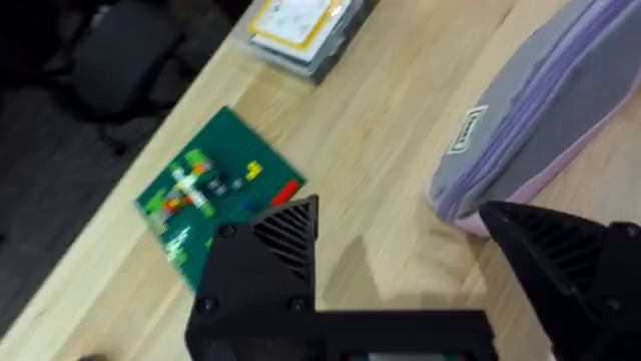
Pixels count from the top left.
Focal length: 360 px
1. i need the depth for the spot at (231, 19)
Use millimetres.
1401
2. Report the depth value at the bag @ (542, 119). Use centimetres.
24.7
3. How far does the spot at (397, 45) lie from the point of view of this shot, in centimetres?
40.1
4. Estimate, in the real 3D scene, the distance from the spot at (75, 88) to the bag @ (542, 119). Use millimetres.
1532
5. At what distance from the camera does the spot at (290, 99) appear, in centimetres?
42.7
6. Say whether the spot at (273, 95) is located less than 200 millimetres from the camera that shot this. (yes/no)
no
